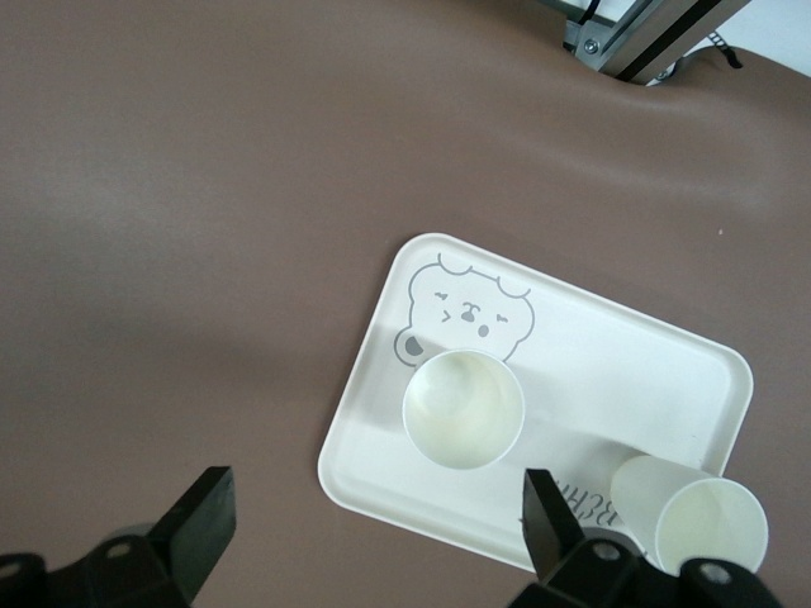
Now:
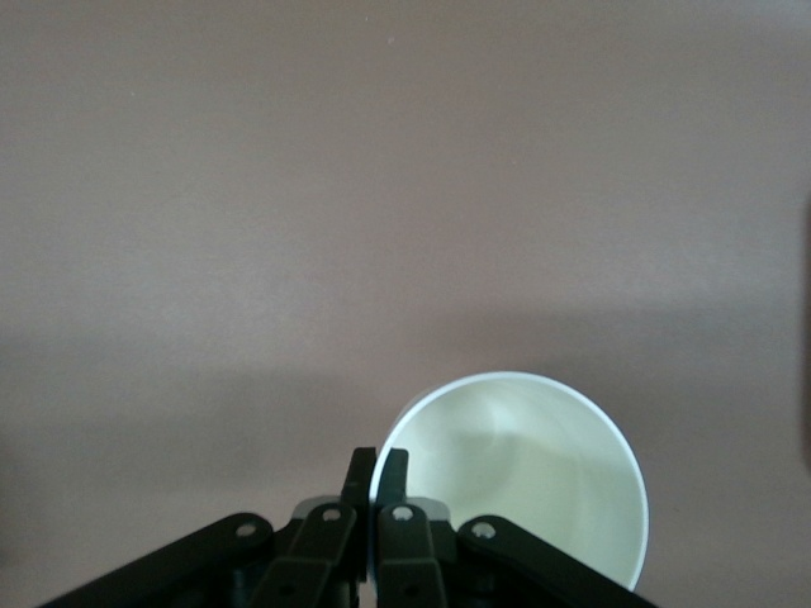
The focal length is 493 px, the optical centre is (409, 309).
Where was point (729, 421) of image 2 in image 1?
[257, 405]
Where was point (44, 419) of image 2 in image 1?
out of view
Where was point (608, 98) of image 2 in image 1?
[249, 98]
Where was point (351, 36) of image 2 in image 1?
out of view
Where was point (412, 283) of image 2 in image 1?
[20, 192]
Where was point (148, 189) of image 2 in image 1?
out of view
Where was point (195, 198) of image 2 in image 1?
out of view
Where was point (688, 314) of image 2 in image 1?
[253, 303]
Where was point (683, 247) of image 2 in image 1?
[269, 245]
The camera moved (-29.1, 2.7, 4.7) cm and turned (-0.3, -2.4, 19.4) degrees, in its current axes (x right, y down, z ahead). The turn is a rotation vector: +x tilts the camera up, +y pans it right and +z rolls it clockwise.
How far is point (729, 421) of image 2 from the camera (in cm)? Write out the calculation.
In image 1: (257, 405)
Lens distortion: small
Corrected for the turn = (257, 405) rotated by (0.3, 2.4, -19.4) degrees = (319, 442)
Disparity in x = 319 - 729 = -410 px
Pixels from centre = 319 - 409 = -90 px
Depth = (focal length * move right - pixels from centre * move ahead) / disparity = (493 * (-29.1) - (-90) * 4.7) / (-410) = (-14346.3 - (-423)) / (-410) = -13923.3 / (-410) = 34.0 cm
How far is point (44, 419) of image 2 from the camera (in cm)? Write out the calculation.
In image 1: out of view, so can't triangulate
Estimated depth ≈ 32.3 cm
